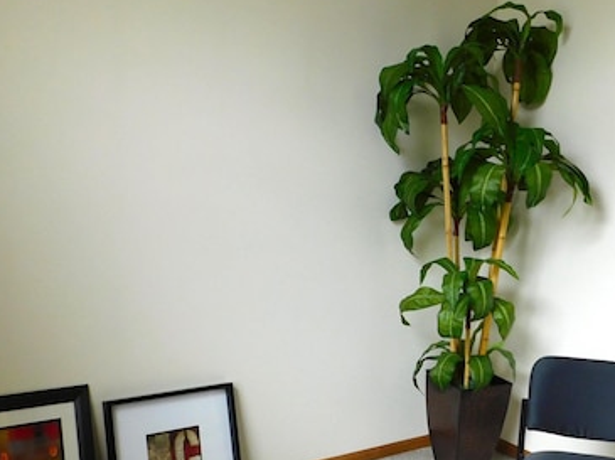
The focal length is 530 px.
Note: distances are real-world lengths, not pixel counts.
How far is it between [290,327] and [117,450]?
94 cm

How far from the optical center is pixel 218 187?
99.1 inches

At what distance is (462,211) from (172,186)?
1.39 meters

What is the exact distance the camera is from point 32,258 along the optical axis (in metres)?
2.21

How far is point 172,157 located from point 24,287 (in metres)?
0.79

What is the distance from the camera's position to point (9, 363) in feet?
7.14

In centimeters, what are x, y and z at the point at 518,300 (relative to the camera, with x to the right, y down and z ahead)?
(122, 41, 295)

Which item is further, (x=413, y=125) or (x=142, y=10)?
(x=413, y=125)

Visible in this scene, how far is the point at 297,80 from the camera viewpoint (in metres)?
2.68

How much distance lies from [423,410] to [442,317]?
854 millimetres

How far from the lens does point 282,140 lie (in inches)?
104

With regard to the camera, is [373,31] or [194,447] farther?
[373,31]

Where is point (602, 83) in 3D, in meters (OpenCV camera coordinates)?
(1.45, -0.71, 2.55)

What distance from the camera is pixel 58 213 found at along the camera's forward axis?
88.6 inches

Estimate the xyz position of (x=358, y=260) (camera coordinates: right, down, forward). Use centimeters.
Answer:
(28, 17, 284)

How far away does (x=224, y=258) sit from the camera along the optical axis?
253cm

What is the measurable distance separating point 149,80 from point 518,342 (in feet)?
7.68

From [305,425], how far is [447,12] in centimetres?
239

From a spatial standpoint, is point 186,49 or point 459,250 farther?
point 459,250

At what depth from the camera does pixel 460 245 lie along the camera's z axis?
3.14 meters

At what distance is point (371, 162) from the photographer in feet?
9.39
